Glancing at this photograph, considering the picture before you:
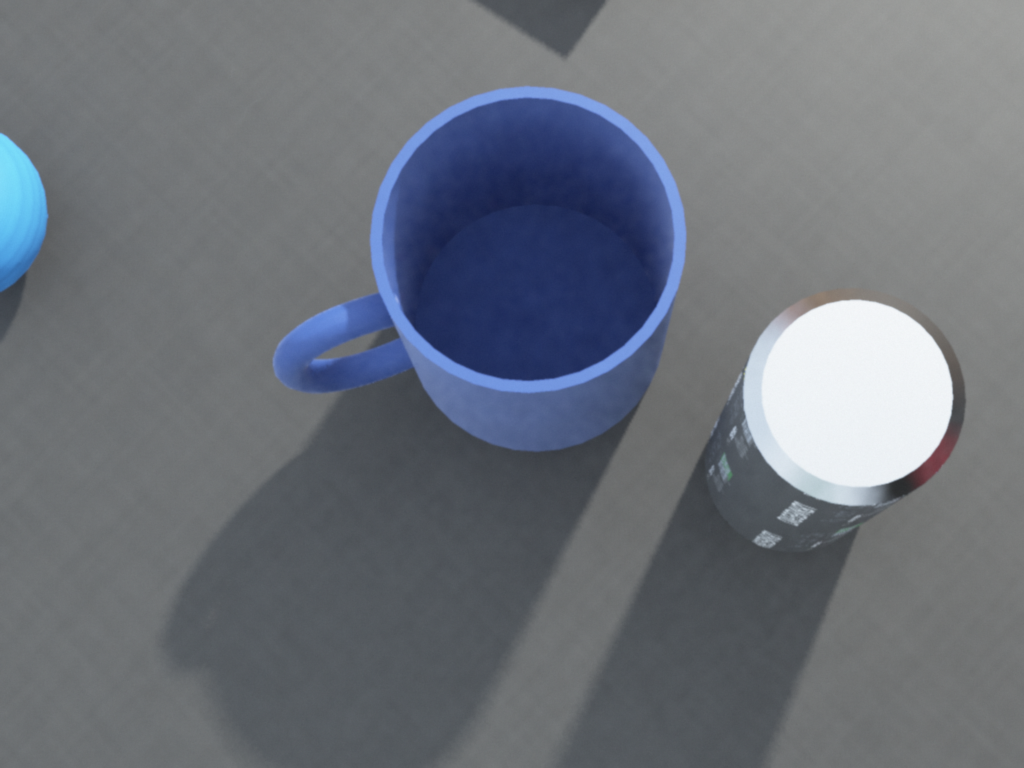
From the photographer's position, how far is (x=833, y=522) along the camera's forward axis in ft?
1.502

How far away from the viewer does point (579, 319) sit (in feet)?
1.837

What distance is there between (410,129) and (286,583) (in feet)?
0.497

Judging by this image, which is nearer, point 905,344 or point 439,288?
point 905,344

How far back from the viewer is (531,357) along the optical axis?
558mm

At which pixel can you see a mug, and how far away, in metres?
(514,271), 0.563 metres

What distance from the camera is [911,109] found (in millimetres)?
573

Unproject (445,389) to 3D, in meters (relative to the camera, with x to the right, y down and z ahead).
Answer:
(-0.018, 0.002, 0.493)

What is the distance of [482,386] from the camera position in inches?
17.92

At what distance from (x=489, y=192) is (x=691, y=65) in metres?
0.086

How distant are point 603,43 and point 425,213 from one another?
0.340 ft

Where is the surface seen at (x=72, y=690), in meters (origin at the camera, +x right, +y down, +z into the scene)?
(-0.136, 0.095, 0.548)

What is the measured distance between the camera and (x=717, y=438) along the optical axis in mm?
502

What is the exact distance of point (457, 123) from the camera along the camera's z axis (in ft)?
1.553

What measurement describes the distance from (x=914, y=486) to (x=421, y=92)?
23.5 cm

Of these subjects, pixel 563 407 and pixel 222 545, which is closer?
pixel 563 407

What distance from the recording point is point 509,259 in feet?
1.851

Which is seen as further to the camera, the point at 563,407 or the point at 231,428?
the point at 231,428
